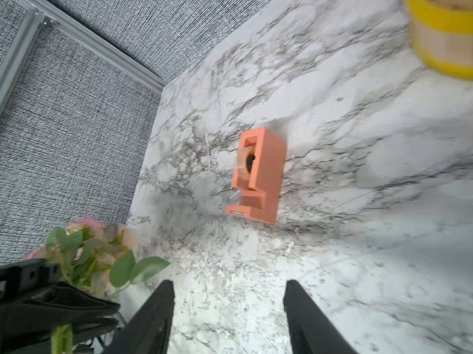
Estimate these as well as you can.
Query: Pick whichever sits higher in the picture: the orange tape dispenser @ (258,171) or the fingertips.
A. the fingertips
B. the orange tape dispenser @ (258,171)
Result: B. the orange tape dispenser @ (258,171)
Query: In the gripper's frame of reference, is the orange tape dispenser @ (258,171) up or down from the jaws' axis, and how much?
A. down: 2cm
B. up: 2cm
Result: A. down: 2cm
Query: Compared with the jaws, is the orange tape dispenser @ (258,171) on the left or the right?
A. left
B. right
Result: B. right
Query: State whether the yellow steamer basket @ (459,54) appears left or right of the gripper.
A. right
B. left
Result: A. right
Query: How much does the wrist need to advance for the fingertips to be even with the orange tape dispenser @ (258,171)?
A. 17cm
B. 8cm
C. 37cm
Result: A. 17cm
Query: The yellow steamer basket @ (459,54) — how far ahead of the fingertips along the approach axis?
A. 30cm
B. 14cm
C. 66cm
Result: B. 14cm
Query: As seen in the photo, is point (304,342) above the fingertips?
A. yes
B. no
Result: B. no
